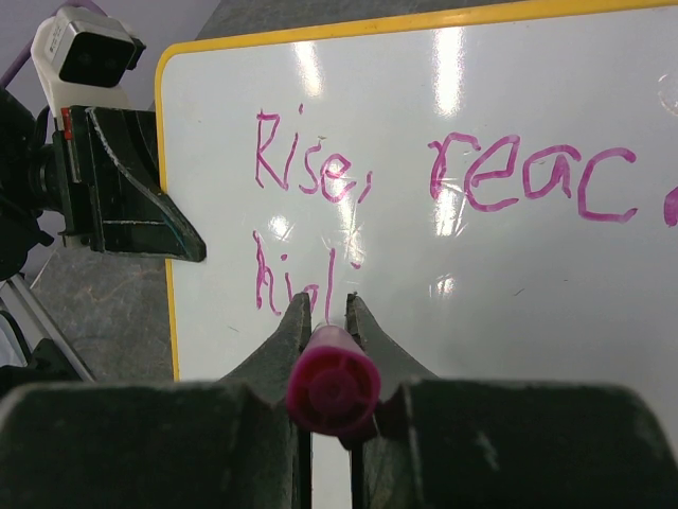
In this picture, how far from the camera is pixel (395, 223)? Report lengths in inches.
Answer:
Close to 7.3in.
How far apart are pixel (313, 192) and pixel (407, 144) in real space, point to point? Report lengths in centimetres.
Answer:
Roughly 5.7cm in a straight line.
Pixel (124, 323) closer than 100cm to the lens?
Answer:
Yes
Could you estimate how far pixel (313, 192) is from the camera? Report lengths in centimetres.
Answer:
About 21.0cm from the camera.
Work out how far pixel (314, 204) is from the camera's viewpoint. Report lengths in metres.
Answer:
Estimated at 0.211m.
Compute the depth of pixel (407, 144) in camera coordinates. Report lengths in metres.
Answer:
That's 0.174m.
